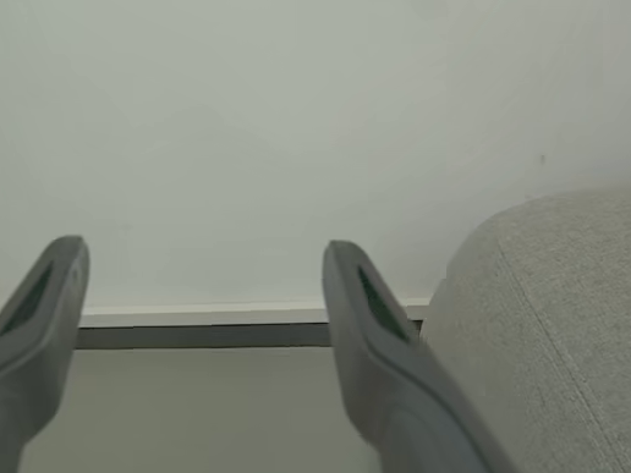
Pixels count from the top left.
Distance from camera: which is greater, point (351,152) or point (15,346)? point (351,152)
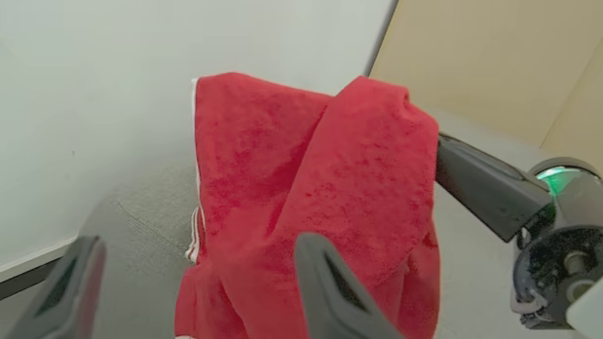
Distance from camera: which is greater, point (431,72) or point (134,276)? point (431,72)
